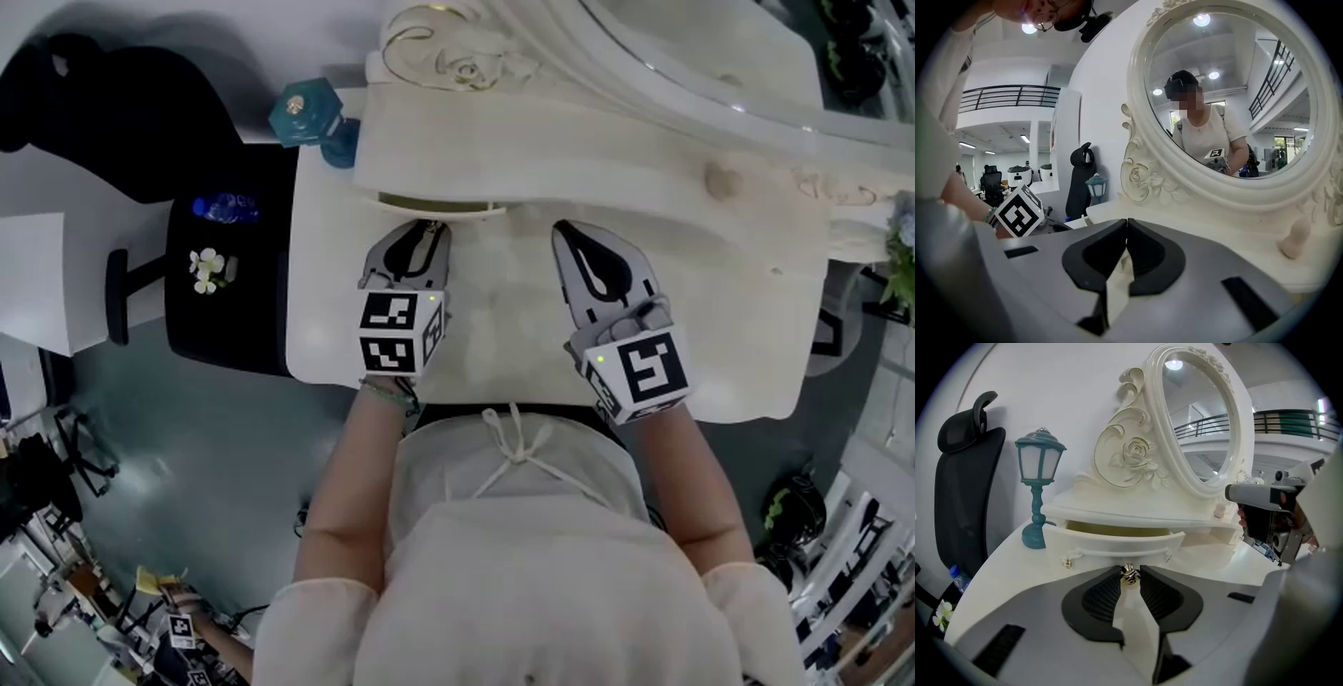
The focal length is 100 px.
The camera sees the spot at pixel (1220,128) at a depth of 15.4 cm.
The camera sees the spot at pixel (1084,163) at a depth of 58.4 cm.
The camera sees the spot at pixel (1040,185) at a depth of 109.2 cm.
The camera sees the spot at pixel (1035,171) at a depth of 204.9 cm.
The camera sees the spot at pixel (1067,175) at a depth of 94.1 cm.
